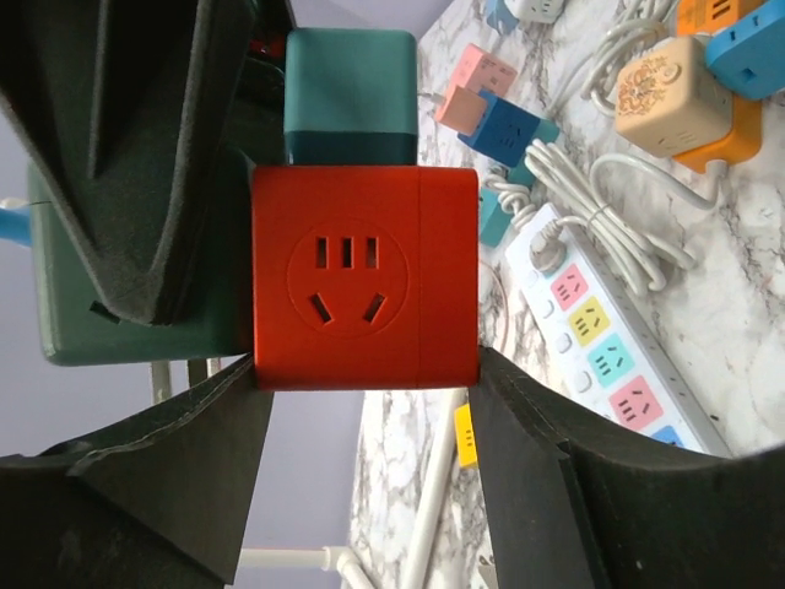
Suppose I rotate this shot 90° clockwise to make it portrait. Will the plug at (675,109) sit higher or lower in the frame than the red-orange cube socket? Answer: lower
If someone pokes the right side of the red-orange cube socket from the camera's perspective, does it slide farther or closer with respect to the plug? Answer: farther
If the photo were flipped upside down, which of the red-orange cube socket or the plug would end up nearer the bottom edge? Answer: the plug
